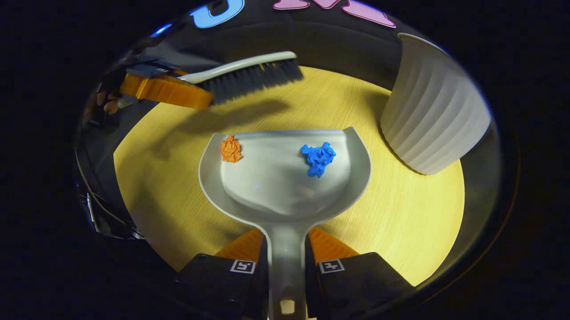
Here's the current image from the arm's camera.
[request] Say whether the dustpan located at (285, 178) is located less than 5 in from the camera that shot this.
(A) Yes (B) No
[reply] B
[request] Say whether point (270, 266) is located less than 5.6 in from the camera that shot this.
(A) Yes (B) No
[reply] A
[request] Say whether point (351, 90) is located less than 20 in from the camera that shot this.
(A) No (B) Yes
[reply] B
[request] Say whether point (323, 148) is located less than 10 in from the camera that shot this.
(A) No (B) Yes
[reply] B
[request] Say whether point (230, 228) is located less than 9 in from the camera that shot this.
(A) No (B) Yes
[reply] B
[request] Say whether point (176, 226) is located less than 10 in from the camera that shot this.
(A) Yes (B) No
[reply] A
